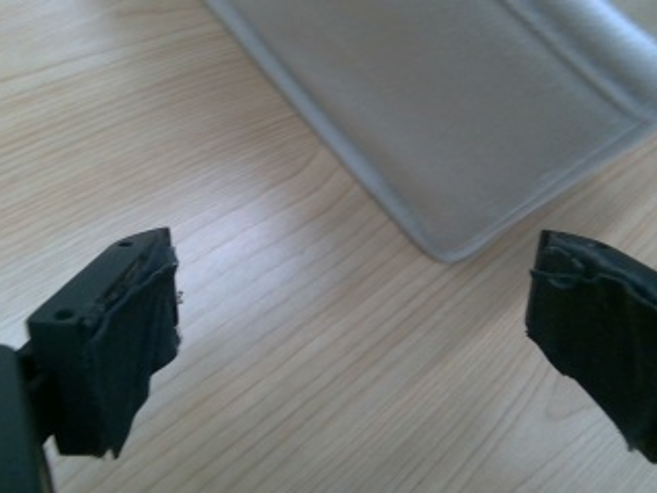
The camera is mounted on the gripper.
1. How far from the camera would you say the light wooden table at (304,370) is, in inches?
5.8 in
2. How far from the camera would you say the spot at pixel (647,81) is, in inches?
3.1 in
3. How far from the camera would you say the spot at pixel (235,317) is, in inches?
5.8 in
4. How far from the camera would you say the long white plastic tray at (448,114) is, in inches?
4.7 in
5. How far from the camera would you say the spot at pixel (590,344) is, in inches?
3.3 in
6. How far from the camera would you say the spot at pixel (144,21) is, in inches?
7.1 in
